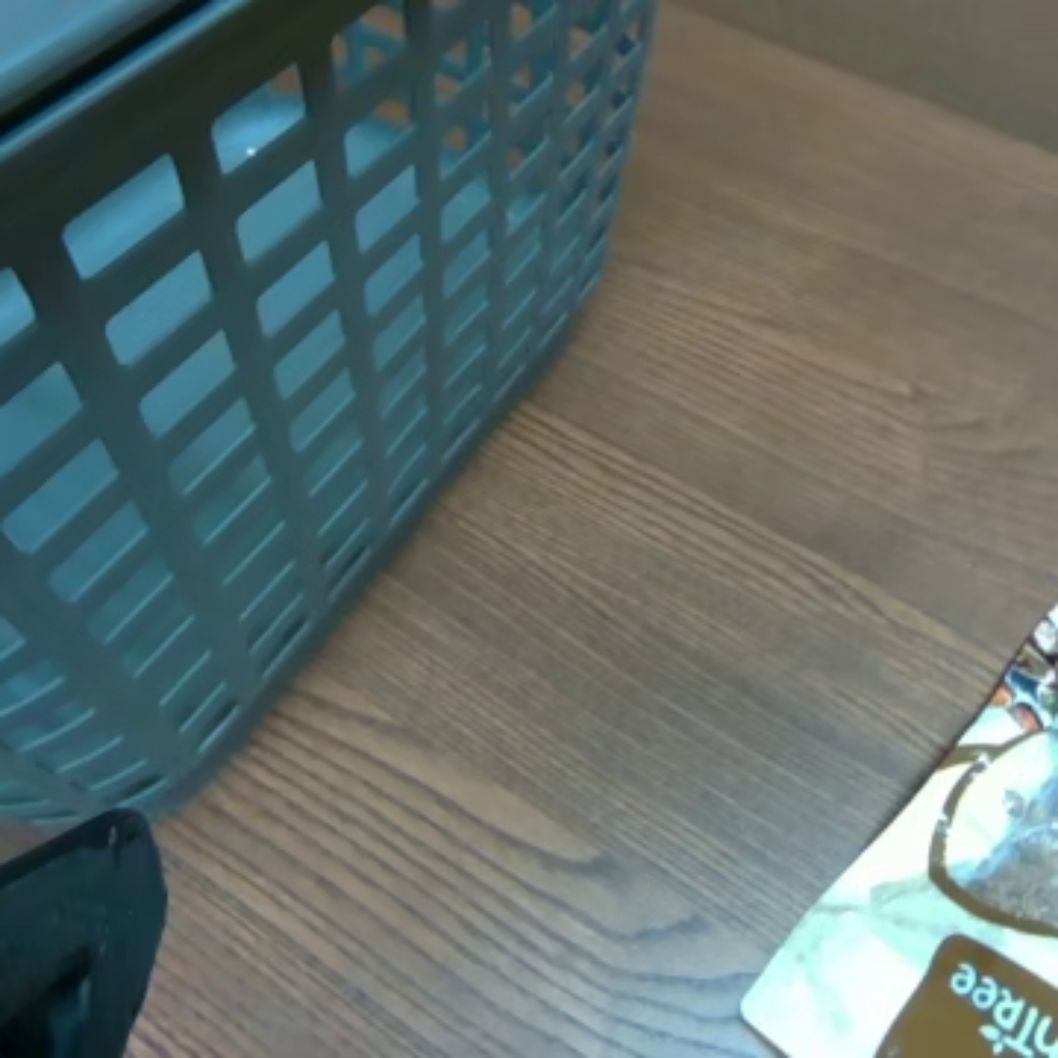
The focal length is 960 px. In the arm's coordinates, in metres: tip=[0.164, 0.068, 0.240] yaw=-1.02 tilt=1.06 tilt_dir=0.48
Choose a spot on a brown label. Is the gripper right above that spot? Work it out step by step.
Brown label: pixel (983, 1009)
Going straight down, the gripper lands: below the image
Offset right in the image ≈ 0.131 m
Offset up in the image ≈ 0.020 m
Image right, in the arm's axes = (cos(yaw), sin(yaw)) = (cos(-1.02), sin(-1.02)) = (0.523, -0.852)
Image up, in the arm's axes = (-sin(yaw), cos(yaw)) = (0.852, 0.523)
Move = offset right × image right + offset up × image up = 0.131 × (0.523, -0.852) + 0.020 × (0.852, 0.523) = (0.086, -0.101) m
New position = tip + move = (0.164, 0.068) + (0.086, -0.101) = (0.250, -0.033) m
Length of the move = √(0.086² + (-0.101)²) = 0.133 m
Lined up (within 0.02 m)? 0.133 ≥ 0.02, so no
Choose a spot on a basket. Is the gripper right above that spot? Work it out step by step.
Basket: pixel (127, 342)
Going straight down, the gripper lands: below the image
Offset right in the image ≈ -0.099 m
Offset up in the image ≈ 0.112 m
Image right, in the arm's axes = (cos(yaw), sin(yaw)) = (cos(-1.02), sin(-1.02)) = (0.523, -0.852)
Image up, in the arm's axes = (-sin(yaw), cos(yaw)) = (0.852, 0.523)
Move = offset right × image right + offset up × image up = -0.099 × (0.523, -0.852) + 0.112 × (0.852, 0.523) = (0.044, 0.143) m
New position = tip + move = (0.164, 0.068) + (0.044, 0.143) = (0.208, 0.211) m
Length of the move = √(0.044² + 0.143²) = 0.150 m
Lined up (within 0.02 m)? 0.150 ≥ 0.02, so no
